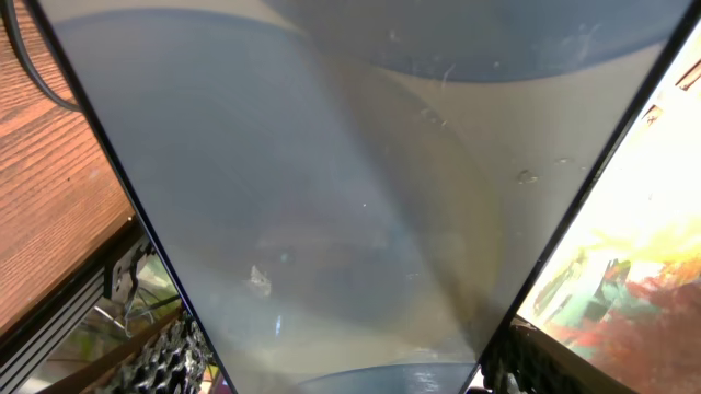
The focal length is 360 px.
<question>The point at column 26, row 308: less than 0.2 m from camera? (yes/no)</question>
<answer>no</answer>
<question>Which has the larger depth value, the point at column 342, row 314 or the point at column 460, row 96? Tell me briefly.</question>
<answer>The point at column 342, row 314 lies farther out.</answer>
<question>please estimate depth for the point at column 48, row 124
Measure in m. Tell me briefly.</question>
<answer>I'd estimate 0.242 m.</answer>
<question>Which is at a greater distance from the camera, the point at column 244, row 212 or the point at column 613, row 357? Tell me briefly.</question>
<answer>That's the point at column 613, row 357.</answer>
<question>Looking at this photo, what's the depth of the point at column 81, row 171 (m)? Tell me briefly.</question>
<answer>The camera is 0.300 m from the point at column 81, row 171.</answer>
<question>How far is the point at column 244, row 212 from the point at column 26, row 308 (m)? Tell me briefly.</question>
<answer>It's about 0.368 m.</answer>
